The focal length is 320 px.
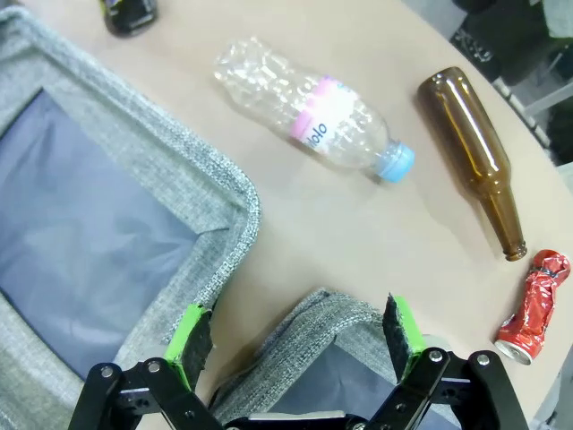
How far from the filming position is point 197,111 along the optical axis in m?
0.258

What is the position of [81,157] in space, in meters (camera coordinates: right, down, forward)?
(-0.172, -0.053, 0.229)

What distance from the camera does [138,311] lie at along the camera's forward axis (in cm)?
22.3

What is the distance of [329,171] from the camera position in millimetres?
271

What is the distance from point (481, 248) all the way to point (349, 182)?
6.22 inches

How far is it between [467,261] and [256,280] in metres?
0.206

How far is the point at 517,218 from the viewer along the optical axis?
25.9 centimetres

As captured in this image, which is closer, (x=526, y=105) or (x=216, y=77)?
(x=216, y=77)

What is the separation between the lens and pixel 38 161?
221 mm

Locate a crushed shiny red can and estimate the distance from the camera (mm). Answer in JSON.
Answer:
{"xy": [533, 307], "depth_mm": 258}

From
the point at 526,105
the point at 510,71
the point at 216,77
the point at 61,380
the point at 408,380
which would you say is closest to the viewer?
the point at 408,380

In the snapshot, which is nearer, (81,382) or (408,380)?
(408,380)

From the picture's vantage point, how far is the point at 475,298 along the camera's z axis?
28.3 cm

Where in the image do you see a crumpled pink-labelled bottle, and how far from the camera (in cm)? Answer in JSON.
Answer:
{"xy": [313, 111], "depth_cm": 24.0}

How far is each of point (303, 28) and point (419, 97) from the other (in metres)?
0.136

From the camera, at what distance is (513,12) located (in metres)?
0.530

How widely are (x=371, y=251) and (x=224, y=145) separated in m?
0.152

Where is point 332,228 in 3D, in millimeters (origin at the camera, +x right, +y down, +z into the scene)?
(38, 6, 266)

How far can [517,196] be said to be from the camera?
0.307 metres
